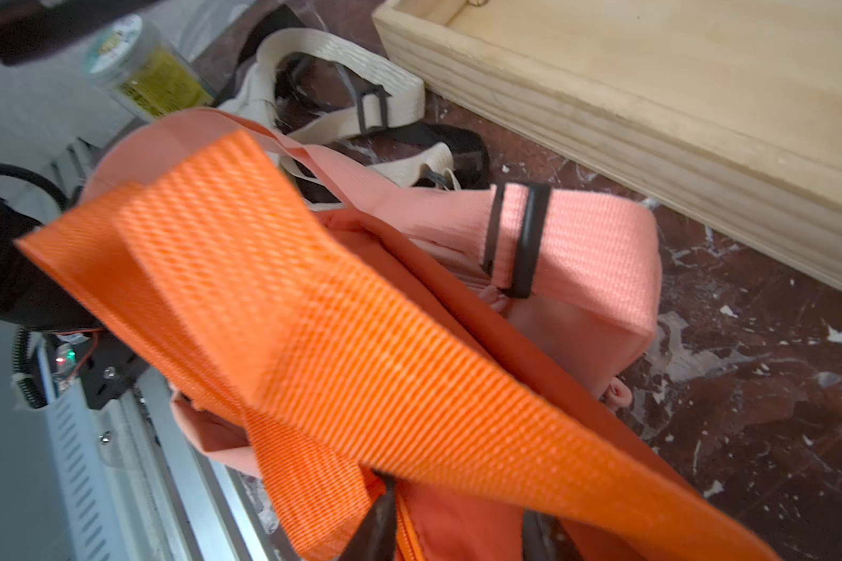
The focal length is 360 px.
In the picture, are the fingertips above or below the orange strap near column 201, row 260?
below

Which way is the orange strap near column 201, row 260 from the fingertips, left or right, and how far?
0.046 meters to the left

